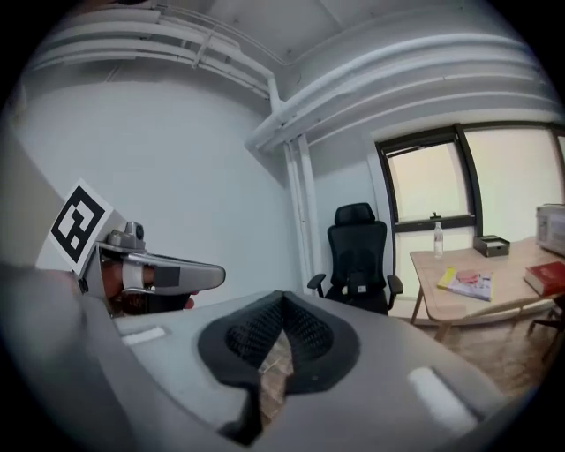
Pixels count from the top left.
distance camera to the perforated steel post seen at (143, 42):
No perforated steel post visible.
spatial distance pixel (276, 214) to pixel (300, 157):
69.4 centimetres.
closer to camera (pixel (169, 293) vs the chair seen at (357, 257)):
Pixel (169, 293).
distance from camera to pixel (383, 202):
97.7 centimetres.
